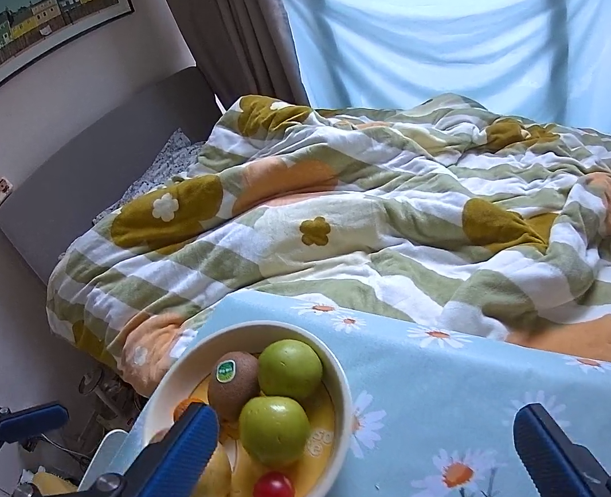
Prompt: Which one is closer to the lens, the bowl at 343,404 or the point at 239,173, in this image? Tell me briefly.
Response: The bowl at 343,404 is nearer the lens.

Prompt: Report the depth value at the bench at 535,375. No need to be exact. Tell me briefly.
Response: Roughly 9 inches.

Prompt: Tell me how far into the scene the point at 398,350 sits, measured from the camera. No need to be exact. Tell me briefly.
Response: About 12 inches from the camera.

